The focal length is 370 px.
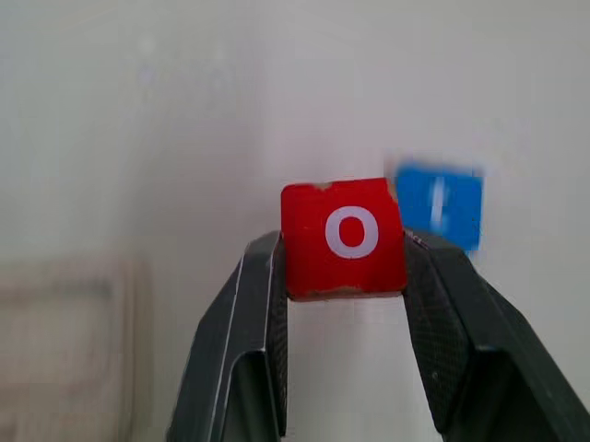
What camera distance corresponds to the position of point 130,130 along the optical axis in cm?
13.8

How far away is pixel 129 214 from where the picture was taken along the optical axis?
0.126m

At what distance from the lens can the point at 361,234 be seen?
9.7 cm

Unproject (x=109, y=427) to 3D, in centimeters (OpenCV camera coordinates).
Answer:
(-5.1, 5.8, 10.2)

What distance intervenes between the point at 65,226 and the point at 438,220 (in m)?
0.126

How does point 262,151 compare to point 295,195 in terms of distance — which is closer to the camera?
point 295,195

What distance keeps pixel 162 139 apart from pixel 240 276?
85mm

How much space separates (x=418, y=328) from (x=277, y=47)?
0.121m

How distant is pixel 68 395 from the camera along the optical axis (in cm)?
10.5

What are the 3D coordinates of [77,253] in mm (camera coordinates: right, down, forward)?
(-70, 11, 119)

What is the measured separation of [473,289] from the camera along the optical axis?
2.61 inches

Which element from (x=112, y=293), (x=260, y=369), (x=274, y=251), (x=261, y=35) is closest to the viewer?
(x=260, y=369)

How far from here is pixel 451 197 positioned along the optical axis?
125 mm

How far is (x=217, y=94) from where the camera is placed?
14.5cm

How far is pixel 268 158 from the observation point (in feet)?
0.444

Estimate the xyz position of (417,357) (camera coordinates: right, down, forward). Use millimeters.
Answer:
(29, 31, 83)

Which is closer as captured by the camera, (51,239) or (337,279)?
(337,279)

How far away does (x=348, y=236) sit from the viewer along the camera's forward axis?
0.319 ft

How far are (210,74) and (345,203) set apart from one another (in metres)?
0.087

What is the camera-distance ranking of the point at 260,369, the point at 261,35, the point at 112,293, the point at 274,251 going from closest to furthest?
the point at 260,369 → the point at 274,251 → the point at 112,293 → the point at 261,35

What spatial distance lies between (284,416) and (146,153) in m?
0.104

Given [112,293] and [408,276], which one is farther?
[112,293]
